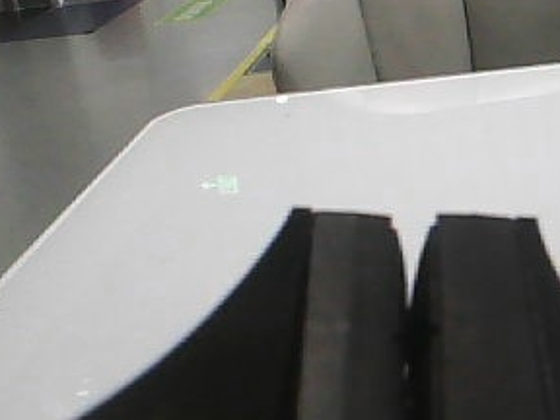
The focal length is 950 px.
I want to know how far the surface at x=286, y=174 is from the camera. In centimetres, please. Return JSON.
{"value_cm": 76}
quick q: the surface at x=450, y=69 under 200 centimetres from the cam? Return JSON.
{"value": true}
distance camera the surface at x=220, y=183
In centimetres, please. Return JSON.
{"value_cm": 77}
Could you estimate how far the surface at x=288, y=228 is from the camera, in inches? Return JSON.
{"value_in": 4}
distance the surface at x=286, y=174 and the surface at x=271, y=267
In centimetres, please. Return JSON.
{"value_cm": 66}
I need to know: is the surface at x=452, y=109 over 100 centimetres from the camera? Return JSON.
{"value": false}
